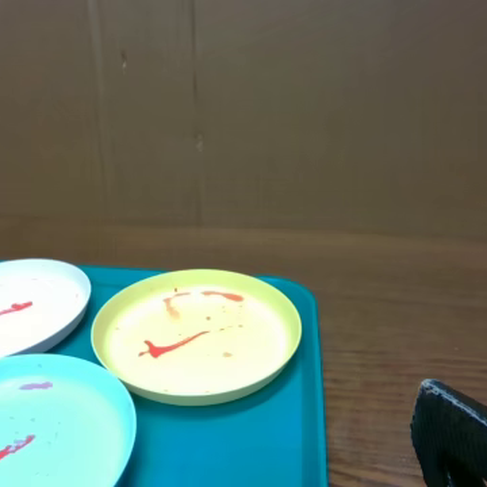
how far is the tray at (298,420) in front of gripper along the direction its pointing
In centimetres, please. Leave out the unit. 16.1
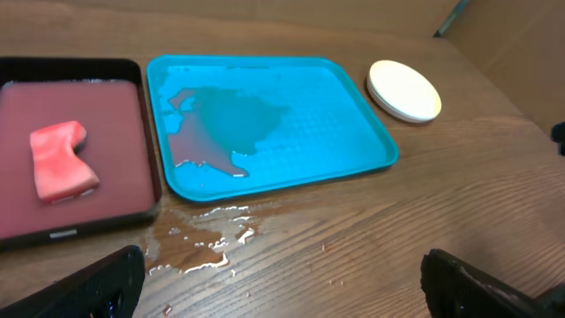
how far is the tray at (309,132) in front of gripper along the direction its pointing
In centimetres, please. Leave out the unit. 41.6
